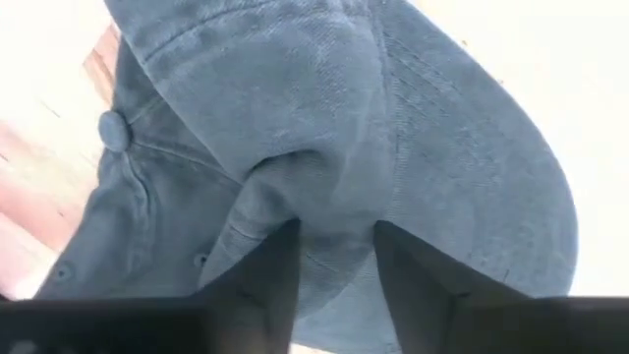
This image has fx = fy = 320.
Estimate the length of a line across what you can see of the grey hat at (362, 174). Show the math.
Real size ≈ 19.6 cm
Endpoints: (99, 126), (574, 214)
Size in pixels = √((574 − 99)² + (214 − 126)²) = 483 px
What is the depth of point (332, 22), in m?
0.09
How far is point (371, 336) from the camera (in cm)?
14.5
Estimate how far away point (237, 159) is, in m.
0.11
